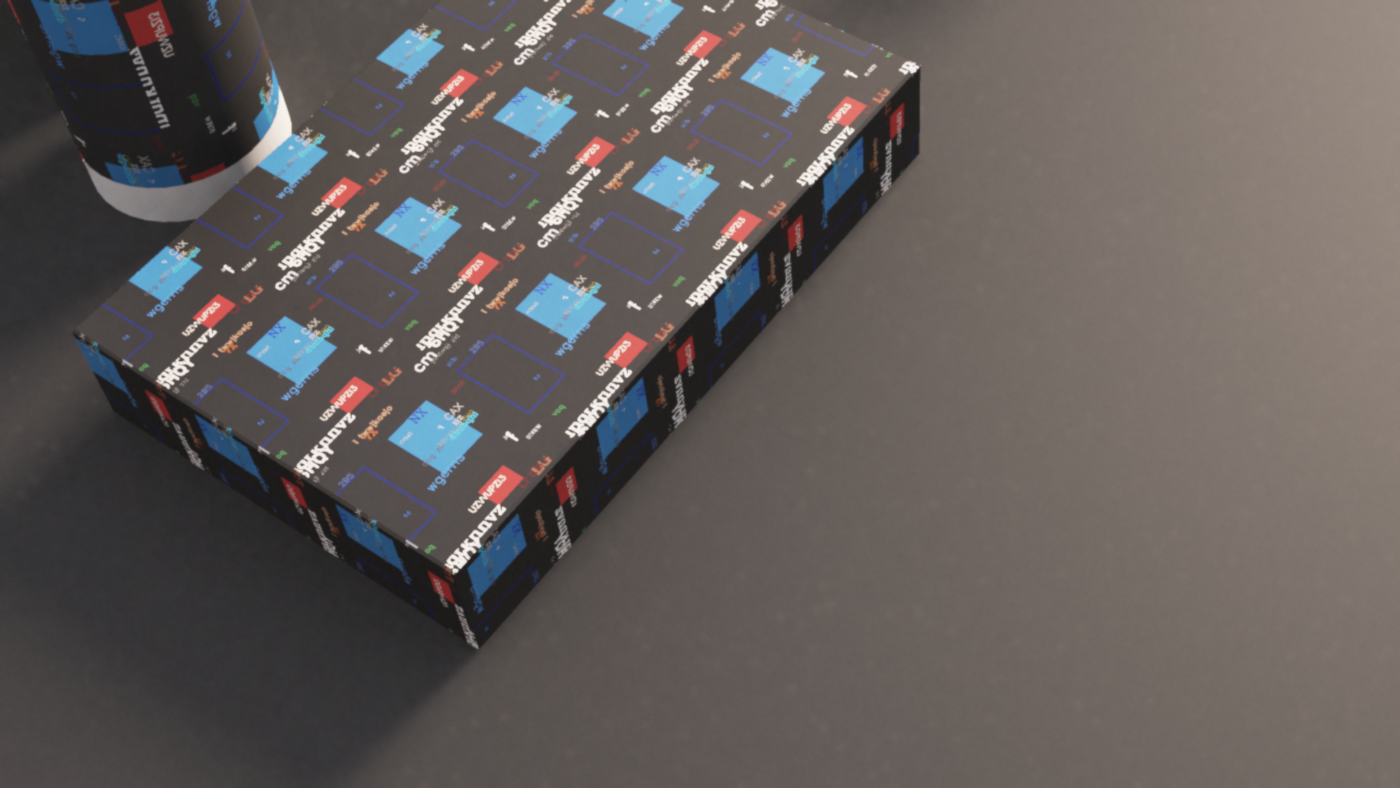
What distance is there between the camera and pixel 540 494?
19.85 inches

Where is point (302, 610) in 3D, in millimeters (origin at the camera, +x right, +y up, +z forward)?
(-103, -56, 527)

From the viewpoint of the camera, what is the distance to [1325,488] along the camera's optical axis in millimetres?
525

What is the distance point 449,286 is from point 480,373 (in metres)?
0.031

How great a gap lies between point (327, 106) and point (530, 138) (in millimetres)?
62

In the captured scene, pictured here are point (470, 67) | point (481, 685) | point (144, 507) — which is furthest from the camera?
point (470, 67)

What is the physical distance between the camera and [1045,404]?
1.796 ft

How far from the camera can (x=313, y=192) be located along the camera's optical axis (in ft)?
1.850

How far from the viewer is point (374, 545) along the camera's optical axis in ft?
1.669

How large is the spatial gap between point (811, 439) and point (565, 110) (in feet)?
0.386

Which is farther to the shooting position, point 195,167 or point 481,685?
point 195,167

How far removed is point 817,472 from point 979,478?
4.2cm

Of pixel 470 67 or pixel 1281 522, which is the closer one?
pixel 1281 522

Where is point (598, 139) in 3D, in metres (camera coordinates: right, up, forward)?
(-0.028, 0.071, 0.567)

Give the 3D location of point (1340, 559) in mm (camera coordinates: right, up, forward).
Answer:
(161, -41, 512)

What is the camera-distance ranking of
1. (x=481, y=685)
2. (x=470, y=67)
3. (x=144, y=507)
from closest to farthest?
(x=481, y=685) < (x=144, y=507) < (x=470, y=67)

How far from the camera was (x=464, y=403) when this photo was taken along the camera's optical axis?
0.516 meters

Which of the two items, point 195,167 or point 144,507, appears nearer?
point 144,507

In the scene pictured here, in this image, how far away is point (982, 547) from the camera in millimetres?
522

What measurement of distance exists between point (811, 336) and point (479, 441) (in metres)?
0.108

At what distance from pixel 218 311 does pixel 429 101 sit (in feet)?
0.293

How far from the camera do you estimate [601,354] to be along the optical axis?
522 millimetres

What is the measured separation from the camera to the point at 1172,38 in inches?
24.63
